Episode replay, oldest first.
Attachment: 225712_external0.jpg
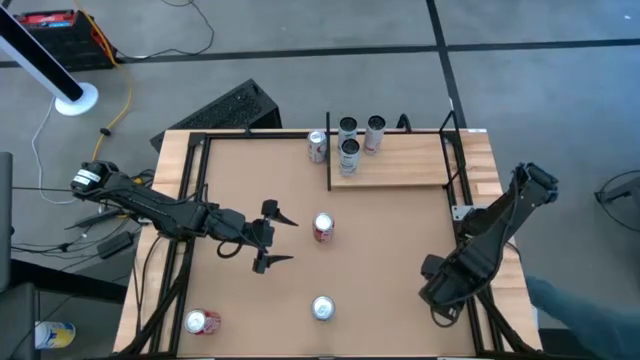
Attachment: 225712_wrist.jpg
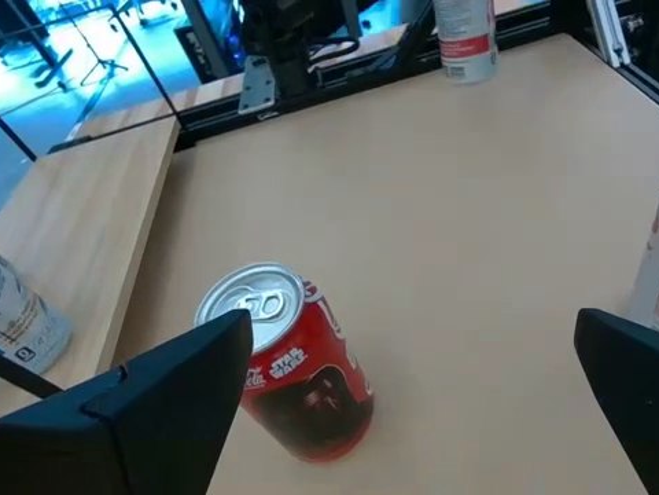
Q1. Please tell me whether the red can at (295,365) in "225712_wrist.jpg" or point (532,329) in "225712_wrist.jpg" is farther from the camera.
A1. Point (532,329) in "225712_wrist.jpg" is the farther one.

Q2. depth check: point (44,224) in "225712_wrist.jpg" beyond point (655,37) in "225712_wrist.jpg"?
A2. no

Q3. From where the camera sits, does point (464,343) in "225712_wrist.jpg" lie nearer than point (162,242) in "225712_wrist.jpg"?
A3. yes

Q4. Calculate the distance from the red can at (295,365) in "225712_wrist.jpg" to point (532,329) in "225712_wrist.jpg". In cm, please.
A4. Roughly 18.6 centimetres in a straight line.

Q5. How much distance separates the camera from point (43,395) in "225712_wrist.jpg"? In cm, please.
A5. Approximately 28.5 centimetres.

